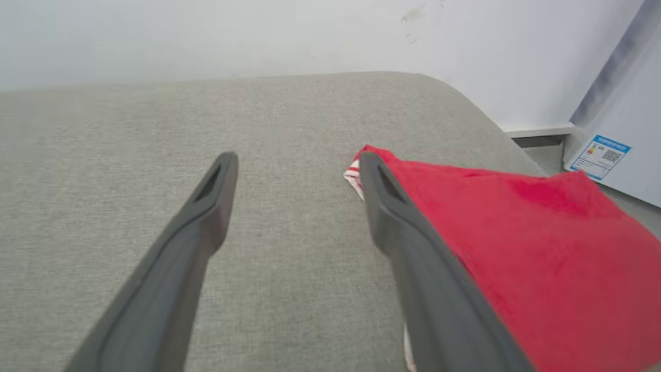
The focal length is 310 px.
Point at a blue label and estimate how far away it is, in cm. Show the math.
Pixel: (600, 155)
Endpoints: (586, 146), (612, 169)
Apparent size = sqrt((612 - 586)^2 + (169 - 146)^2) = 35 px
Actual size: about 7.9 cm
Distance = focal length * actual size / apparent size = 310 * 7.9 / 35 = 70.0 cm
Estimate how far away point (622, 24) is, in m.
0.63
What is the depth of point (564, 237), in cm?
20.1
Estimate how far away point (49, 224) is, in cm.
21.6
